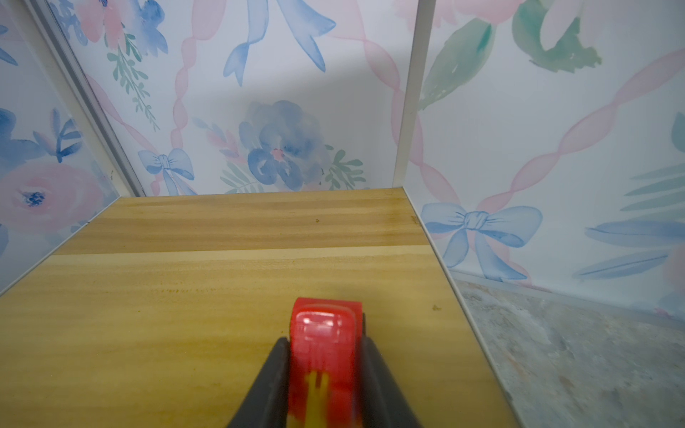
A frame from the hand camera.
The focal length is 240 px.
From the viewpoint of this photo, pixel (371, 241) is 0.182 metres away.
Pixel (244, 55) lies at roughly 0.327 metres from the camera.
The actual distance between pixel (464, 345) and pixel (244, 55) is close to 0.381 metres.
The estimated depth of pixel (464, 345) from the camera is 0.120 metres.
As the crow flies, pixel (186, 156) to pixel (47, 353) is 0.394 metres.
